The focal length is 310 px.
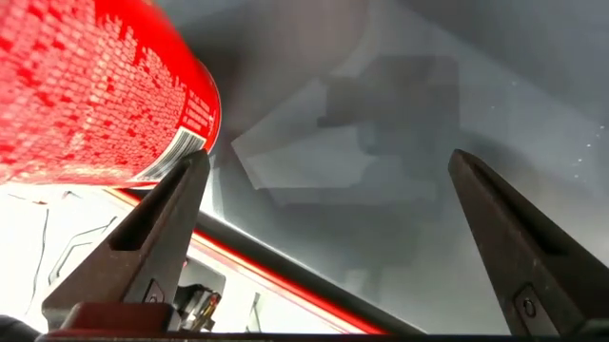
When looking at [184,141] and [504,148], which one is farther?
[504,148]

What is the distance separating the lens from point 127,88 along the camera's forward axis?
77 mm

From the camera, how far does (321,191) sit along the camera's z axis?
0.144 metres

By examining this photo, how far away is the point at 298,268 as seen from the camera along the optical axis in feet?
0.468

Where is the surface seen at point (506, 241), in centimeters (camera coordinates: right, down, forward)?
(5.7, 2.0, 8.7)

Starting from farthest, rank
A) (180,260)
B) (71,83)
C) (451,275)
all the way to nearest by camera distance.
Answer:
(451,275) → (180,260) → (71,83)

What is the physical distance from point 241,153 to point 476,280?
12.6 cm

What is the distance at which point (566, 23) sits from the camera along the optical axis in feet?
0.525

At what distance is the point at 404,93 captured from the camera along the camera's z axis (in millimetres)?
150

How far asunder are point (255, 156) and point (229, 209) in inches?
1.05

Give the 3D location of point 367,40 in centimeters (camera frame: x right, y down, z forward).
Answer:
(3.2, -6.2, 15.0)

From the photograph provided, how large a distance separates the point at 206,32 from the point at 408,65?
0.317 ft

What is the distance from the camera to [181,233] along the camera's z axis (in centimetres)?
9.7

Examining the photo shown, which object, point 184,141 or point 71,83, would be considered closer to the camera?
point 71,83

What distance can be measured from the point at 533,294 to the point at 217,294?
2.853 feet

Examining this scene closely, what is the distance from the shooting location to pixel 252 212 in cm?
14.1

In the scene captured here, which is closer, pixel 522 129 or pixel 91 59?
pixel 91 59

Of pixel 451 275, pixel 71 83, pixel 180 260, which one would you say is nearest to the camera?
pixel 71 83

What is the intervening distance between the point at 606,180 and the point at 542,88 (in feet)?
0.185

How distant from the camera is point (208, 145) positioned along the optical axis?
0.442 ft

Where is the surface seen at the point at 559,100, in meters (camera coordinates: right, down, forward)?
(0.131, -0.035, 0.157)

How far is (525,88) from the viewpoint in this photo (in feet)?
0.512

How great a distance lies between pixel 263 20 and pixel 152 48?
0.253ft
